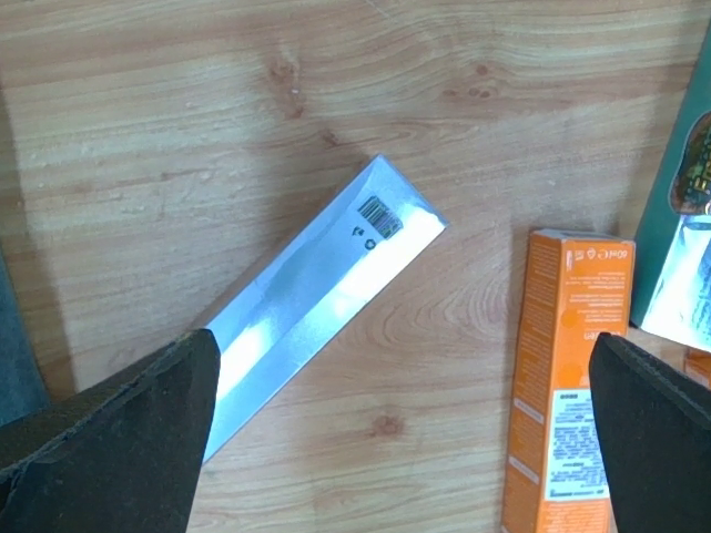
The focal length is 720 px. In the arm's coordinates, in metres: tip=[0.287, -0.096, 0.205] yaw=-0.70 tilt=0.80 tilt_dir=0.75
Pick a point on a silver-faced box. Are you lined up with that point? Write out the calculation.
Silver-faced box: pixel (313, 297)
Where the gripper would land, going straight down: (365, 282)
Gap right in the picture: about -0.020 m
Gap up in the picture: about -0.006 m
Picture right, in the arm's axes = (cos(yaw), sin(yaw)) = (cos(-0.70), sin(-0.70)) = (0.765, -0.644)
Picture up, in the arm's axes = (-sin(yaw), cos(yaw)) = (0.644, 0.765)
Move = gap right * picture right + gap up * picture up = -0.020 * (0.765, -0.644) + (-0.006) * (0.644, 0.765) = (-0.019, 0.008) m
Goal = tip + move = (0.287, -0.096) + (-0.019, 0.008) = (0.268, -0.088) m
Length of the move = sqrt((-0.019)^2 + 0.008^2) = 0.021 m
Lined up (within 0.02 m)? 0.021 >= 0.02, so no
